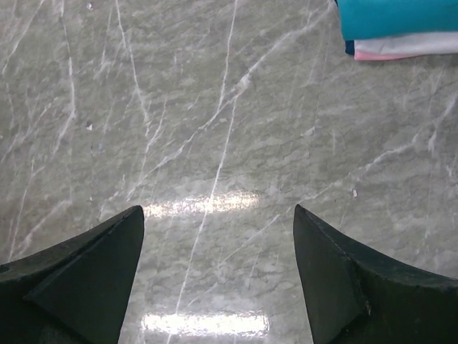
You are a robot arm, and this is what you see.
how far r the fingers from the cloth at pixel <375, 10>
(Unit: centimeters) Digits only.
24.9

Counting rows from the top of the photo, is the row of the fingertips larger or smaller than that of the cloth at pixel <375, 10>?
larger

